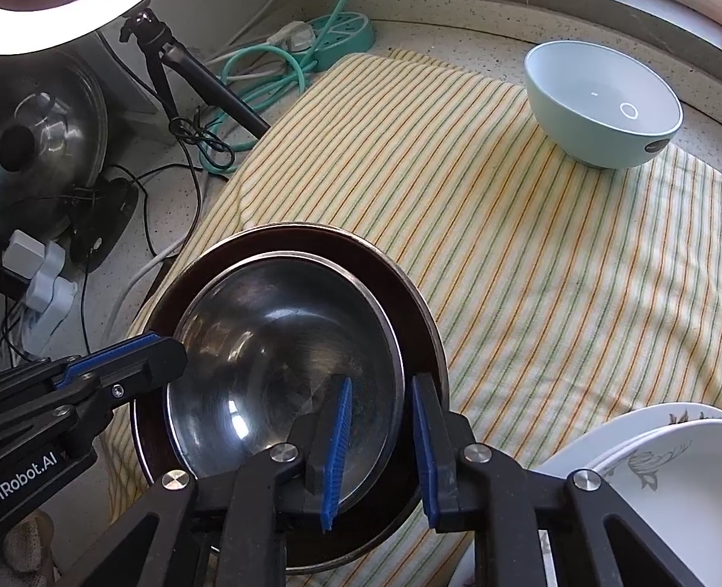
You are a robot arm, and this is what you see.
How far into the scene is the spot at pixel x=476, y=473, counting from the camera, in centimeters? Digits only.

7.0

Length of the straight line joining the spot at pixel x=444, y=232 and the spot at pixel x=621, y=70, in centimeters? Digits only.

18.7

What is the distance between the camera and the spot at pixel x=444, y=232, in centimeters? Digits only.

20.6

Tell me how much more distant the spot at pixel x=624, y=83 is than the spot at pixel x=341, y=333. Report lengths in centimeters. Digits only.

2.7

